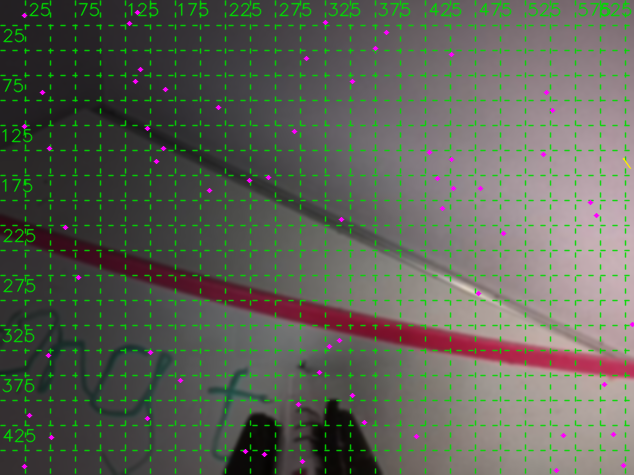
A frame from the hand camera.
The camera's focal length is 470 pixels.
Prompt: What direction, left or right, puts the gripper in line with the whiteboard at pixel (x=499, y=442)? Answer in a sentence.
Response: It's right for the whiteboard at pixel (x=499, y=442).

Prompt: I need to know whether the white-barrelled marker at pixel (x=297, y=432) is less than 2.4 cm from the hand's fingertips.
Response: Yes.

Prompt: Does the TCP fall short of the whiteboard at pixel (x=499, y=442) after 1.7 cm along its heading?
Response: Yes.

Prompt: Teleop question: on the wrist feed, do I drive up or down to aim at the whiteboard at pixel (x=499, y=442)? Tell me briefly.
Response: Down in the wrist-cam view.

